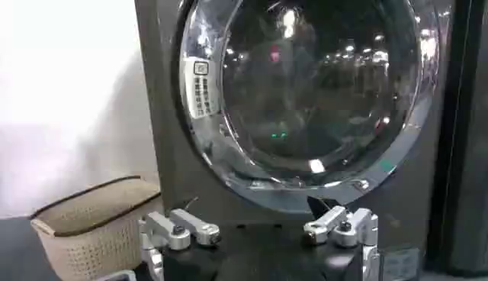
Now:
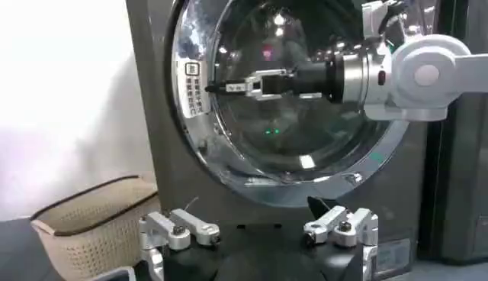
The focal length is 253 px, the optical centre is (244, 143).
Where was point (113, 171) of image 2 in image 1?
[114, 171]
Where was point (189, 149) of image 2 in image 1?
[195, 150]
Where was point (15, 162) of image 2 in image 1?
[16, 159]
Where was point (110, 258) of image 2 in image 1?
[109, 260]
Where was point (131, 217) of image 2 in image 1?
[133, 218]
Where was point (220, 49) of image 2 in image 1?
[228, 49]
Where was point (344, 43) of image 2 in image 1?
[353, 47]
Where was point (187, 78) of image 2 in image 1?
[196, 77]
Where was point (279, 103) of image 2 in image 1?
[286, 106]
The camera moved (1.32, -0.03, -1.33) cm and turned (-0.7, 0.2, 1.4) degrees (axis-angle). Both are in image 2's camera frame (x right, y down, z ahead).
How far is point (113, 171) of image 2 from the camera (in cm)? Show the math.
Match in image 1: (114, 171)
Lens distortion: small
Corrected for the turn = (114, 171) rotated by (0.7, -0.2, -1.4) degrees = (114, 171)
Parallax in x = 114 - 113 = 1 px, too small to triangulate
Estimated depth ≈ 122.9 cm
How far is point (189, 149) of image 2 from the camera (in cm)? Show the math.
Match in image 1: (195, 150)
Lens distortion: small
Corrected for the turn = (195, 150) rotated by (0.7, -0.2, -1.4) degrees = (194, 148)
Parallax in x = 194 - 189 = 5 px, too small to triangulate
Estimated depth ≈ 52.3 cm
